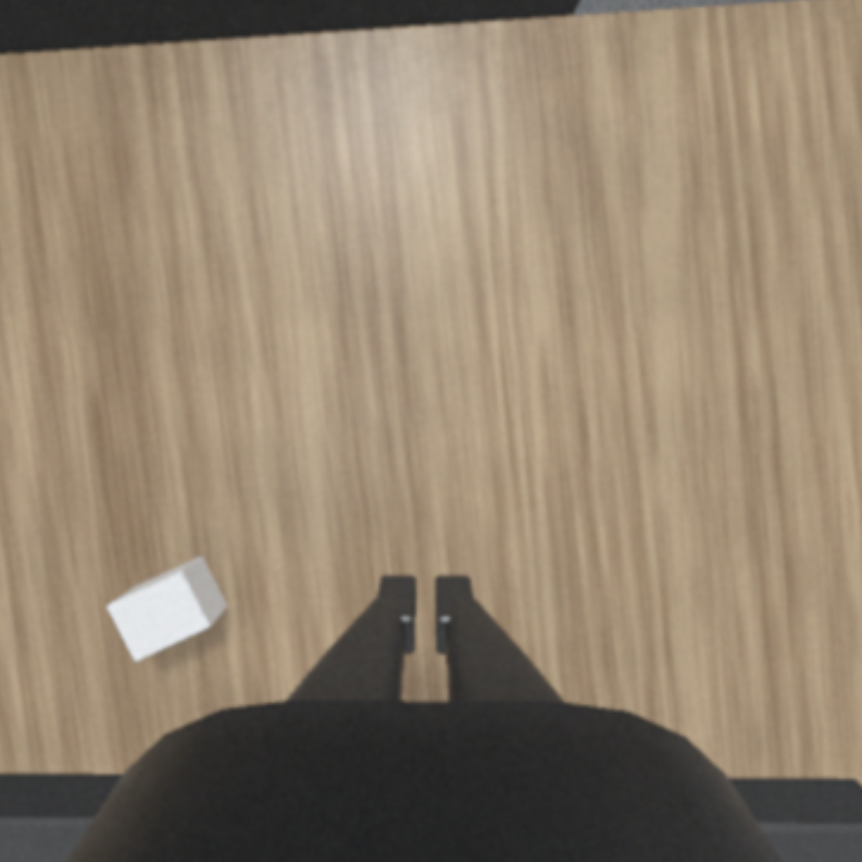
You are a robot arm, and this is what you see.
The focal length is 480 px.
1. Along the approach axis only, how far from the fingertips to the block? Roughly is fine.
roughly 0.05 meters
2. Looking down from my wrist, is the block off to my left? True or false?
true
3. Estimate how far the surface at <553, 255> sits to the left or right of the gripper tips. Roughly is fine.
right by 0.05 meters
